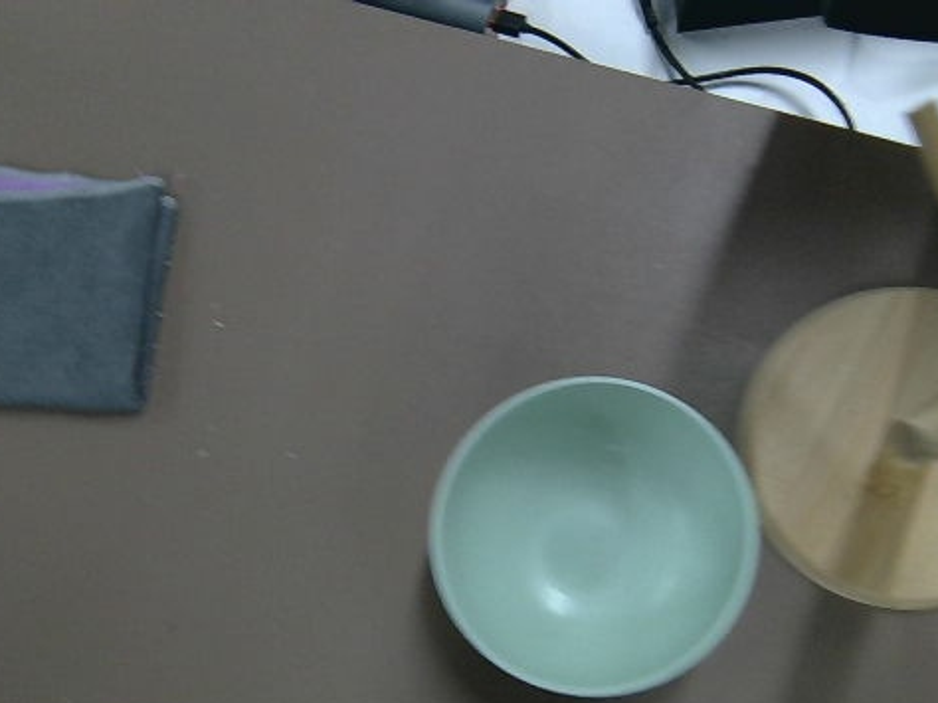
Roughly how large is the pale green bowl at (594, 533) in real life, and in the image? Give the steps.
True size ≈ 13.6 cm
Edges: (430, 536), (758, 536)
Apparent size = 758 - 430 = 328 px
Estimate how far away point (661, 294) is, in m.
0.451
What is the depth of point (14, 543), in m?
0.467
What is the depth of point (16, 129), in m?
0.505
